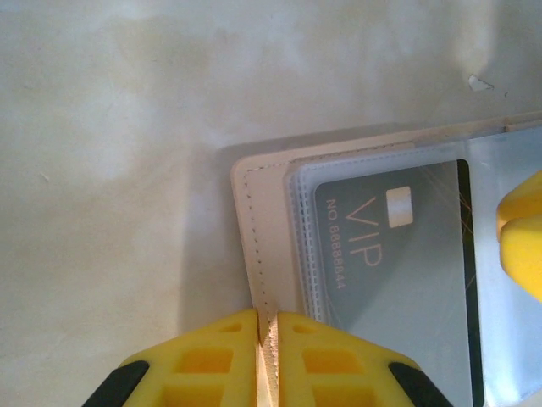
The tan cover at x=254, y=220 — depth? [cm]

9.1 cm

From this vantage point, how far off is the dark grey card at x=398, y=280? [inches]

3.9 in

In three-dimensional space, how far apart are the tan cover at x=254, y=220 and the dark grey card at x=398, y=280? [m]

0.047 m

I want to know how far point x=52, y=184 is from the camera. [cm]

7.8 cm

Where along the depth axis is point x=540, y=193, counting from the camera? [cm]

8.7 cm

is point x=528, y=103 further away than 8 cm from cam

yes

